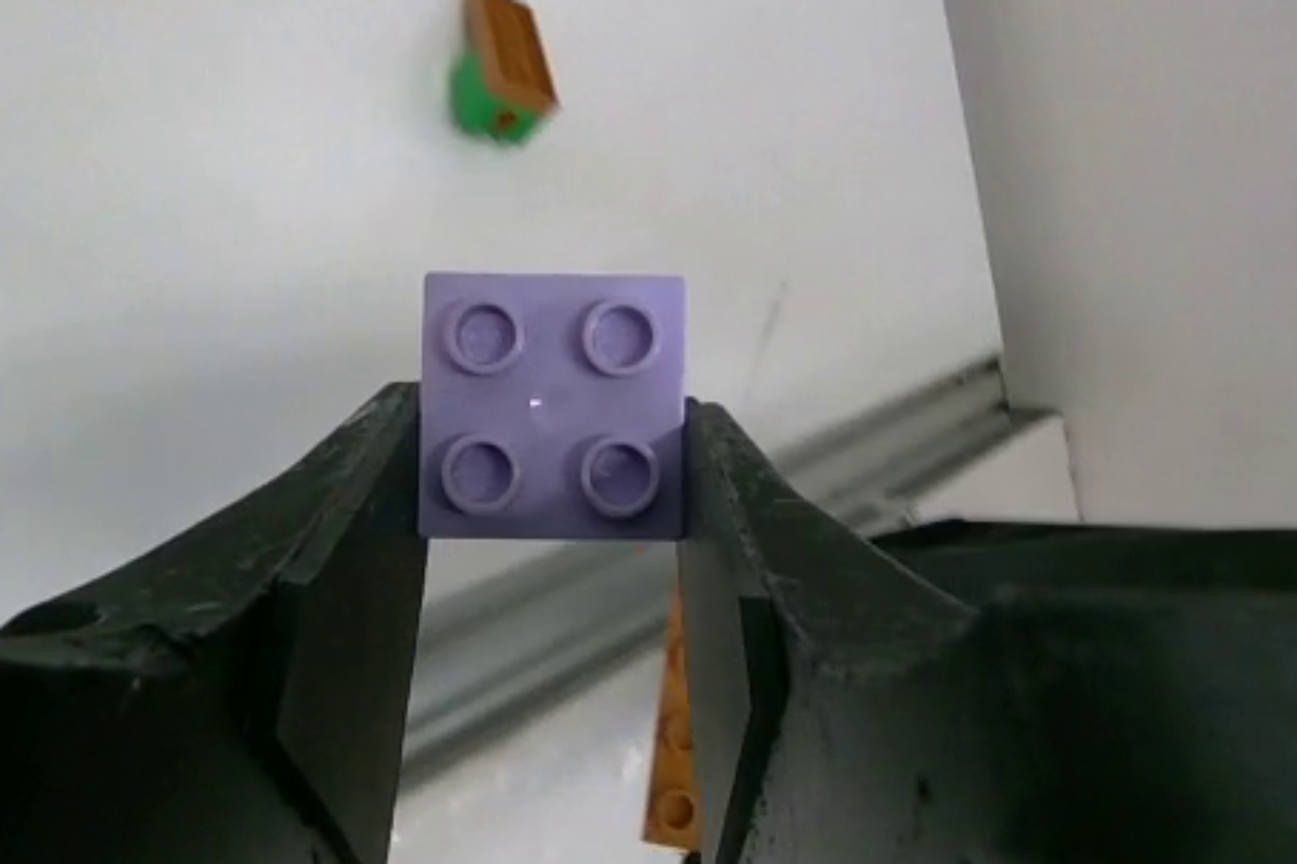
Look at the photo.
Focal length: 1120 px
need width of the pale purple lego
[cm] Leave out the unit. 3.2
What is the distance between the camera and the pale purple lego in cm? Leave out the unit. 13.8
